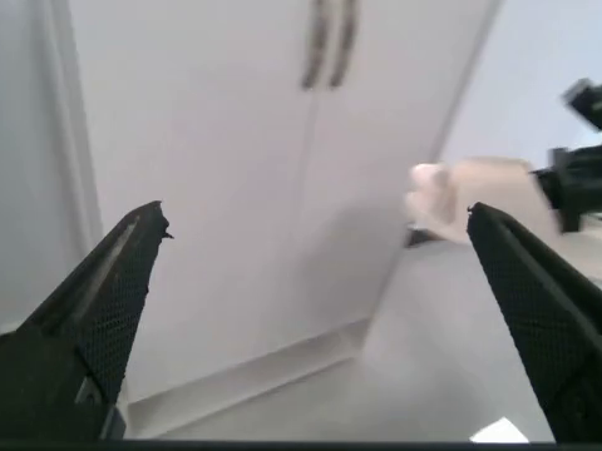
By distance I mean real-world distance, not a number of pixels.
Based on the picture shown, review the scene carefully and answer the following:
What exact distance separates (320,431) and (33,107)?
30.59 inches

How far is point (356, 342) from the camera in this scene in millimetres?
949

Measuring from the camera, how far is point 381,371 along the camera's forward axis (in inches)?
35.84

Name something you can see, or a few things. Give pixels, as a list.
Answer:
- cabinet doors [261, 188]

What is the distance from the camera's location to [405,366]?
93.3 centimetres

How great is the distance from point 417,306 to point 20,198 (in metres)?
0.926

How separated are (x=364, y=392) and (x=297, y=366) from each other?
0.491ft

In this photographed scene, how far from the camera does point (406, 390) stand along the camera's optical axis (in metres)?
0.888

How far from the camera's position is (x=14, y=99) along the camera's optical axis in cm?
65.1

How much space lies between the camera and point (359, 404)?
84.3 cm

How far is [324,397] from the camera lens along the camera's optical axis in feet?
2.748

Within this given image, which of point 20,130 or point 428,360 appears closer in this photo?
point 20,130

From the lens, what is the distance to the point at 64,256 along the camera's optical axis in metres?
0.865

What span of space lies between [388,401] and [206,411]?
0.375 meters

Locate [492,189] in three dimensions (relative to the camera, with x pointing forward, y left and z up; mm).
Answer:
(455, -209, 39)

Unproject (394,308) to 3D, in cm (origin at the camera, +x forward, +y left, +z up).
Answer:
(104.7, -23.7, -21.3)
